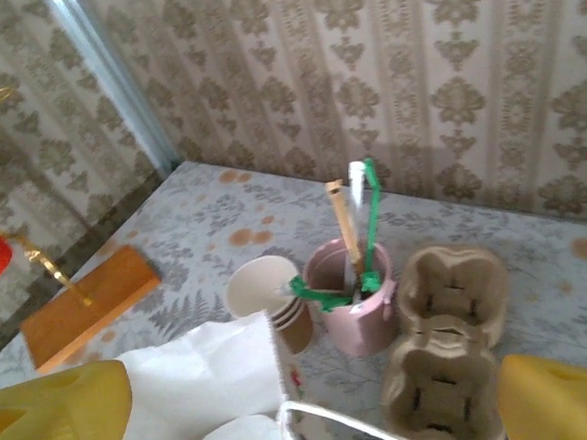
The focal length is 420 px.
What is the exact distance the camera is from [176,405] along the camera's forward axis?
0.987ft

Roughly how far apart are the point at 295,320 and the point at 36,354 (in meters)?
0.43

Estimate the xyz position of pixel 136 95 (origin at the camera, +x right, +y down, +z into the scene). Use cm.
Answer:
(-31.7, -25.2, 85.0)

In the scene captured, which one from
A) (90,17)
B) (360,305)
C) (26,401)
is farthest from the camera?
(90,17)

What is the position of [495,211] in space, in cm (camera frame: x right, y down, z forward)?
(29.3, -1.2, 59.0)

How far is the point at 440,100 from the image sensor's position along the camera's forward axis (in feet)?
1.77

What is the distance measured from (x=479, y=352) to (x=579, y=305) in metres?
0.18

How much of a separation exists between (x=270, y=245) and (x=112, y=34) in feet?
1.61

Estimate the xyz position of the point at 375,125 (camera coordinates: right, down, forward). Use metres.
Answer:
(0.123, -0.142, 0.622)

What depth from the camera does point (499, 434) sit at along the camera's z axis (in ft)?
1.07

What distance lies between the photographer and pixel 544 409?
0.07 m

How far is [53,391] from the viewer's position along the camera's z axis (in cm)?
7.7

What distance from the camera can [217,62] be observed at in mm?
690

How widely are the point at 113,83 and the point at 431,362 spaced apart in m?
0.77

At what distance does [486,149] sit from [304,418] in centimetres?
44.8

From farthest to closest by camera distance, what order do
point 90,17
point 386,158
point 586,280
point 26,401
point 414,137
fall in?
1. point 90,17
2. point 386,158
3. point 414,137
4. point 586,280
5. point 26,401

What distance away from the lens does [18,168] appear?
0.73 metres

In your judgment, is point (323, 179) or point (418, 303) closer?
point (418, 303)

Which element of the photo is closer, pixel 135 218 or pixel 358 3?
pixel 358 3

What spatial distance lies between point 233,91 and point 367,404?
1.749ft

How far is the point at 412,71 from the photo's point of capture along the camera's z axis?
1.739ft

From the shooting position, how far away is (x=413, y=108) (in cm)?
56.7

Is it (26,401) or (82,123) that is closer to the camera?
(26,401)
